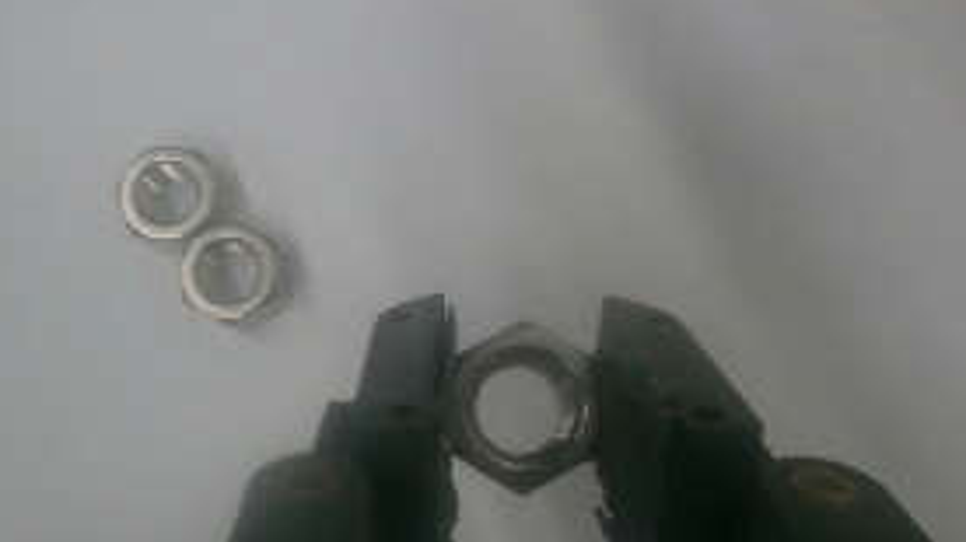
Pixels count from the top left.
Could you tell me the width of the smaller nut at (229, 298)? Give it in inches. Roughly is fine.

1 inch

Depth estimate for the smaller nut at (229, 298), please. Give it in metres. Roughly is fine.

0.18 metres

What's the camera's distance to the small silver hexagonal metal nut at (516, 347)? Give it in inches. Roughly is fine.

4 inches

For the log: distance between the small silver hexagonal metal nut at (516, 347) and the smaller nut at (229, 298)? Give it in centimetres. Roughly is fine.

10 centimetres

